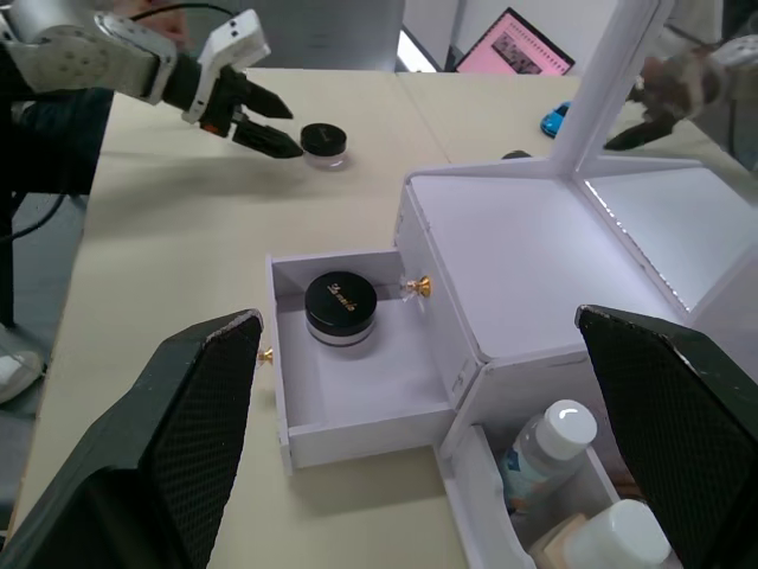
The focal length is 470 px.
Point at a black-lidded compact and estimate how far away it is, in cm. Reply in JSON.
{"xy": [340, 299], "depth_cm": 33.5}
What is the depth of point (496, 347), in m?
0.228
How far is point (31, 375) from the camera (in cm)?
107.5
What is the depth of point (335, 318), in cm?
32.4
